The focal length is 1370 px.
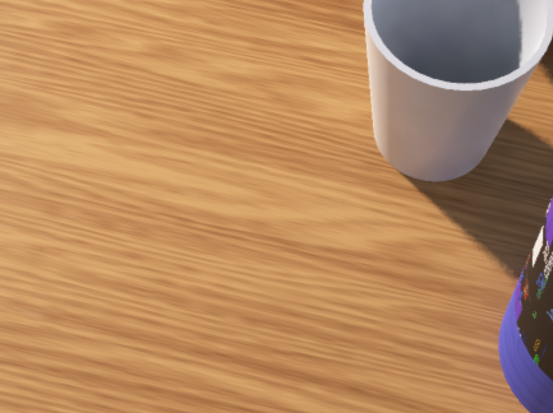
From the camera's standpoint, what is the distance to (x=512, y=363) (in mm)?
537

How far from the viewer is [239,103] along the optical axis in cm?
61.1

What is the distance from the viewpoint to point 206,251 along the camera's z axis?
57.7cm

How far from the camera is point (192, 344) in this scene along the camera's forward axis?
55.7cm

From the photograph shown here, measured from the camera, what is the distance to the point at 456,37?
0.587 m

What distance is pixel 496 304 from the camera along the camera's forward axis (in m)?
0.568

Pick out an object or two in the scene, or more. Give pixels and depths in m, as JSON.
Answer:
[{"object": "cup", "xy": [450, 37], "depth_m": 0.588}]

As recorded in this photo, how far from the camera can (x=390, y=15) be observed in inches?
22.12

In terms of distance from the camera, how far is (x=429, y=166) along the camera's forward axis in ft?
1.899
